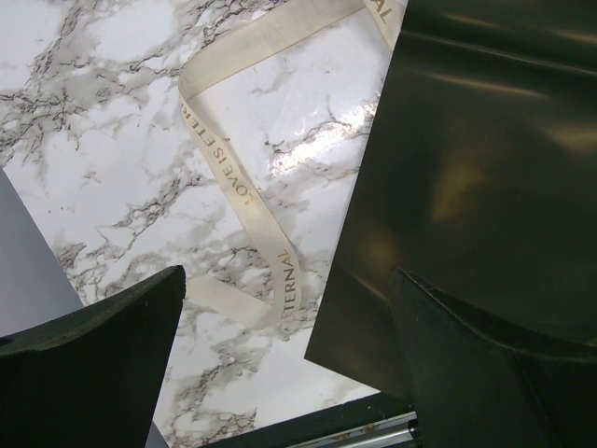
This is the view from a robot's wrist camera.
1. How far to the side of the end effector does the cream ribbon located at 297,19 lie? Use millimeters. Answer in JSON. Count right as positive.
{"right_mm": 4}
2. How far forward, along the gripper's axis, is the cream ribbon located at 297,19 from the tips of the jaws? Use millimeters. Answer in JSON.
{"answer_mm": 192}
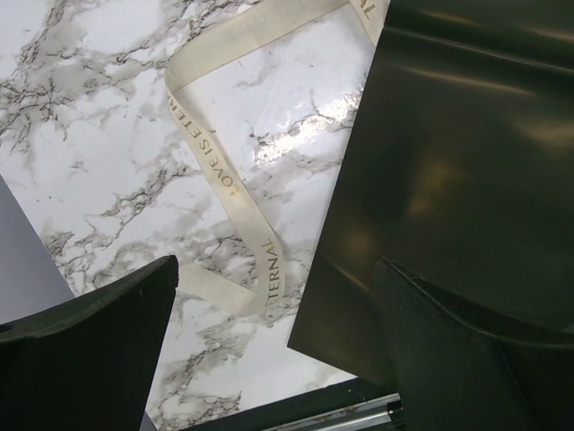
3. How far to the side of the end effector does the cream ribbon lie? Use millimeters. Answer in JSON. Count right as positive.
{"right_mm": -6}
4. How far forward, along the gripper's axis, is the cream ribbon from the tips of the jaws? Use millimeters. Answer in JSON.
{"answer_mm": 188}
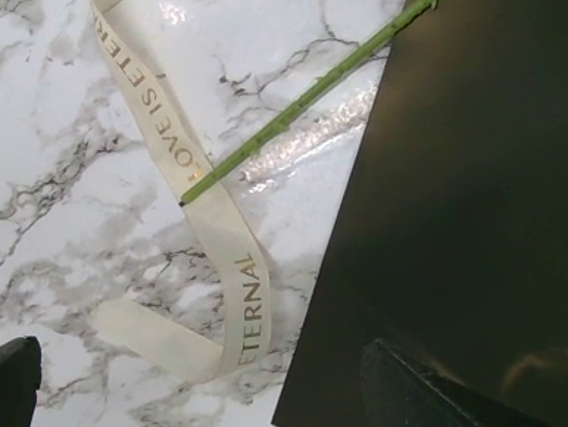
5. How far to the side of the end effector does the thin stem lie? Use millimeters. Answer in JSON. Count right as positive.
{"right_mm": 31}
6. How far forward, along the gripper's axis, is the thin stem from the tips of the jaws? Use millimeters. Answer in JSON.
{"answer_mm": 141}
